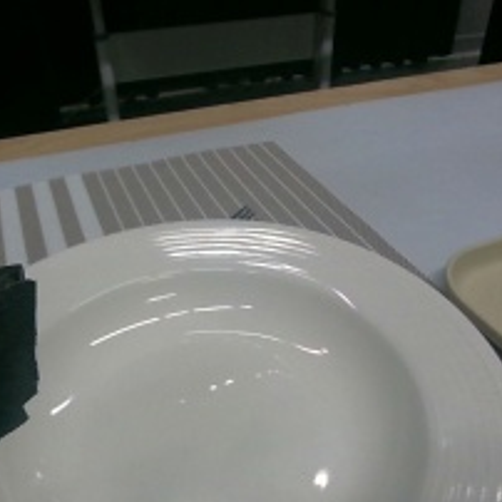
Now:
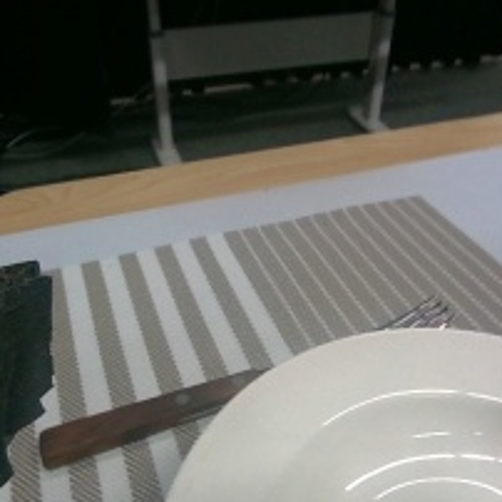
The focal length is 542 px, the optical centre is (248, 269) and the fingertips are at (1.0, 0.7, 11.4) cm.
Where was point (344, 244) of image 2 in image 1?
[189, 179]
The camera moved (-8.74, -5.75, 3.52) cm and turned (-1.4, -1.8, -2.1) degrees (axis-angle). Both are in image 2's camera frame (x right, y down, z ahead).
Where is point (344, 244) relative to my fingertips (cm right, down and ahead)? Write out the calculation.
Match in image 1: (189, 179)
Lens distortion: small
With the camera's turn undone = (189, 179) rotated by (1.4, 1.8, 2.1) degrees = (210, 164)
Disparity in x = 210 - 344 = -134 px
Pixels from centre = 210 - 248 = -38 px
Depth = (focal length × move right - pixels from centre × move ahead) / disparity = (542 × (-8.74) - (-38) × 3.52) / (-134) = (-4737.08 - (-133.76)) / (-134) = -4603.32 / (-134) = 34.4 cm
Right of the camera = (x - centre x) × depth / focal length = (344 - 248) × 34.4 / 542 = 6.1 cm
Down from the camera = (y - centre y) × depth / focal length = (244 - 269) × 34.4 / 542 = -1.6 cm
From the fingertips = (right, down, depth) - fingertips = (6.1, -1.6, 34.4) - (1.0, 0.7, 11.4) = (5.1, -2.3, 23.0) cm
Would the fingertips close on that exact spot? no
